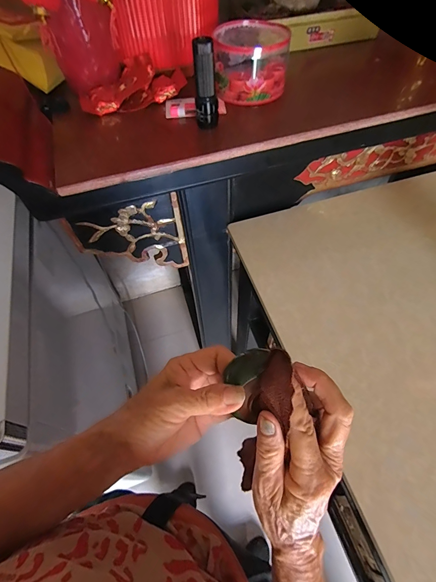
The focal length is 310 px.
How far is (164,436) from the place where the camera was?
0.767 feet

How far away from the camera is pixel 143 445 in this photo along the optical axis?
233 mm

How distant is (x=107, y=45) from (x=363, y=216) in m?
0.48

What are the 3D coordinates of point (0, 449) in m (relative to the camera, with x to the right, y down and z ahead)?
(-0.257, 0.188, 0.363)

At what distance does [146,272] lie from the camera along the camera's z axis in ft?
4.61

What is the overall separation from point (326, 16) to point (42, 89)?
0.50m

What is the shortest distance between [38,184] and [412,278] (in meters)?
0.54

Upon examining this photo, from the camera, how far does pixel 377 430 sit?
0.36 metres

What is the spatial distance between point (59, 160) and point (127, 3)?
24.1 cm

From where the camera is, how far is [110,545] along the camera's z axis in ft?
0.88

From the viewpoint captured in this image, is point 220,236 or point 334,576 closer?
point 220,236

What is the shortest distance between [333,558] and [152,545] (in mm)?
1061

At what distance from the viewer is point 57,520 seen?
0.842 ft

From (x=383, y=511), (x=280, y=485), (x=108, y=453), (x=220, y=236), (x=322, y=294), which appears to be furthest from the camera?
(x=220, y=236)

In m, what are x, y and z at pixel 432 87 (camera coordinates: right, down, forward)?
(0.435, -0.413, 0.622)

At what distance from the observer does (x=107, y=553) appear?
0.26 meters

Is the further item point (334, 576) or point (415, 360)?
point (334, 576)

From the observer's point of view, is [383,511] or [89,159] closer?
[383,511]

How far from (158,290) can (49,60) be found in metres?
1.12

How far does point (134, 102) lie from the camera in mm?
477

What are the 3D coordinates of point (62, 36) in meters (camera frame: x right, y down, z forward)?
(-0.207, -0.339, 0.410)

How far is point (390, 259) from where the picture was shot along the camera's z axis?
0.49 meters

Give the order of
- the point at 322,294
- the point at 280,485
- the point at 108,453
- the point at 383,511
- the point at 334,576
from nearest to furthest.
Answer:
the point at 280,485 < the point at 108,453 < the point at 383,511 < the point at 322,294 < the point at 334,576
